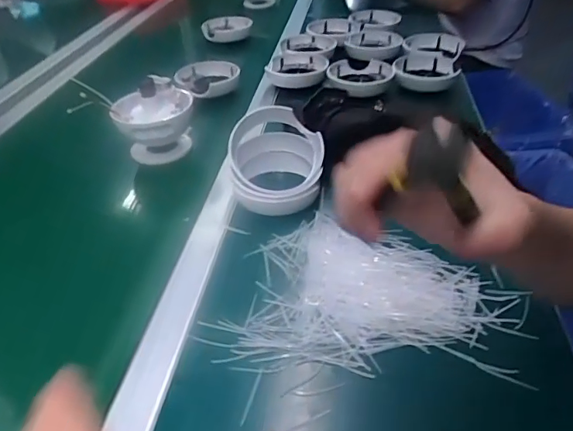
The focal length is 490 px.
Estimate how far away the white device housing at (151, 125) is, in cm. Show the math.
Opposite edges: (151, 74), (151, 165)
Physical span ≈ 13.7 cm
Span in the image = 165 - 74 = 91 px
Depth = focal length * physical span / span in the image = 490 * 13.7 / 91 = 73.8 cm
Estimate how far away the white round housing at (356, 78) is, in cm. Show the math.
Opposite edges: (326, 75), (394, 75)
Physical span ≈ 12.4 cm
Span in the image = 394 - 326 = 68 px
Depth = focal length * physical span / span in the image = 490 * 12.4 / 68 = 89.4 cm
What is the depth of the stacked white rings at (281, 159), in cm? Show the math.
Opposite edges: (276, 105), (276, 216)
Physical span ≈ 14.1 cm
Span in the image = 216 - 105 = 111 px
Depth = focal length * physical span / span in the image = 490 * 14.1 / 111 = 62.2 cm
